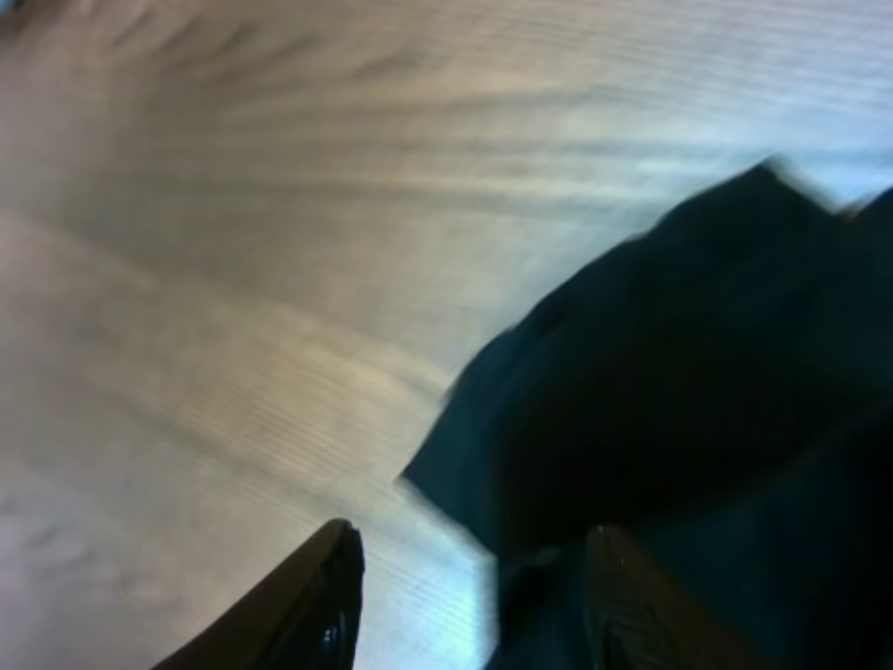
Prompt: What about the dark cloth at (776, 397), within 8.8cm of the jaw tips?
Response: No.

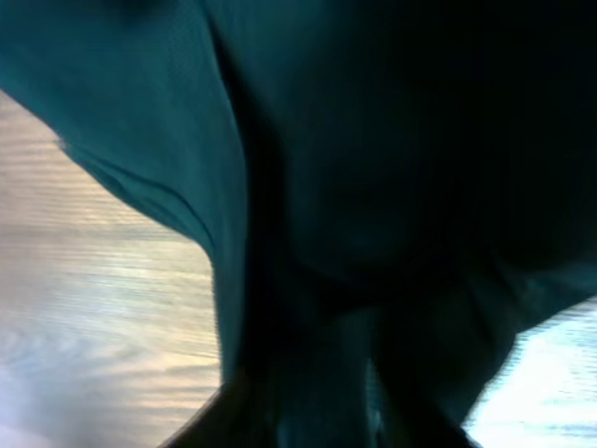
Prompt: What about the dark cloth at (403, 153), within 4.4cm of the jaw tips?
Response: No.

